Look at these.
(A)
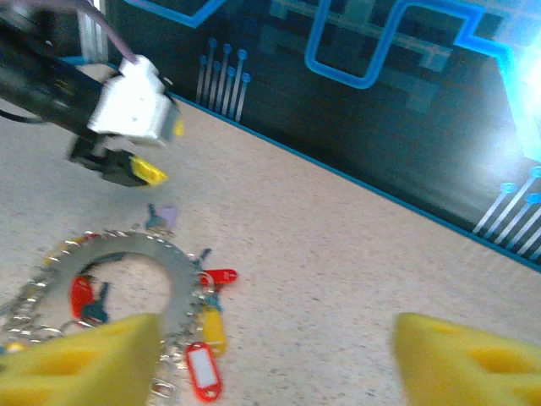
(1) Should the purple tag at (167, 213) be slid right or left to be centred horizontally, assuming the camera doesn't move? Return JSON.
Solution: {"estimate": "right"}
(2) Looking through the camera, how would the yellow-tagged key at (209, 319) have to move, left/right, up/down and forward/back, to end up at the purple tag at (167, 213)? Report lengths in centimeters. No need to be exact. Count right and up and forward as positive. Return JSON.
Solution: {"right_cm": -7, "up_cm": 9, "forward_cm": 11}
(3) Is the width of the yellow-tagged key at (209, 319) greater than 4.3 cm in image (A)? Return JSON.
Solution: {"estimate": false}
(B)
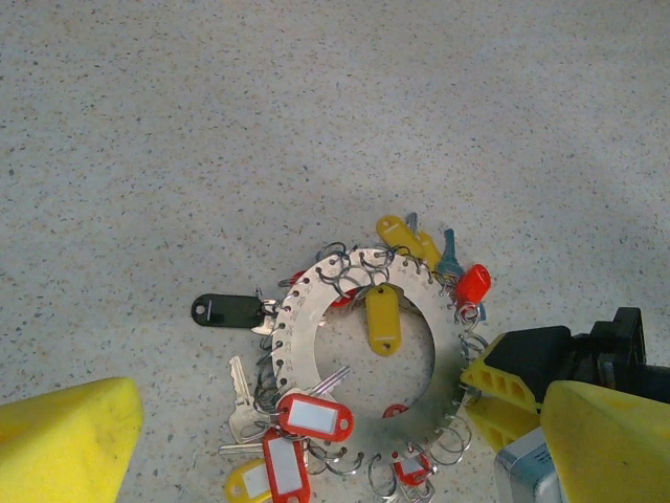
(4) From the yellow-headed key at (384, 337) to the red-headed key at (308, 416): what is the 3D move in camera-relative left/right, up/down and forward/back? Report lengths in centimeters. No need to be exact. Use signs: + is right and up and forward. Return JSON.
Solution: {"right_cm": -5, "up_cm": -4, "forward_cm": -4}
